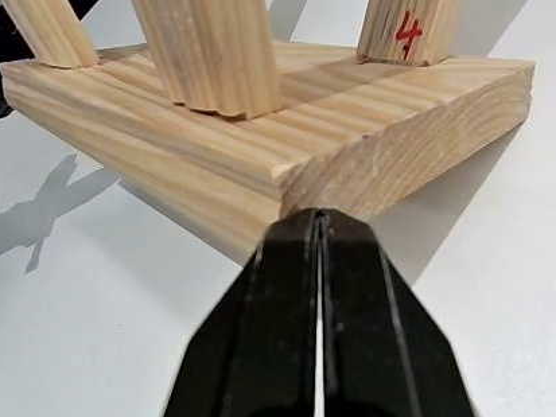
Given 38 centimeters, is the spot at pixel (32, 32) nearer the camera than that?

Yes

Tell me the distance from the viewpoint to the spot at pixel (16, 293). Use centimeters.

32.7 centimeters

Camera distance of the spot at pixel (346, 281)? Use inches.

2.8 inches

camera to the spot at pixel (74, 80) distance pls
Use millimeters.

202 millimeters

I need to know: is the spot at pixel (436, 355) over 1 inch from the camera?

Yes

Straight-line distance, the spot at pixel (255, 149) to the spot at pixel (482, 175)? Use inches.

4.2 inches

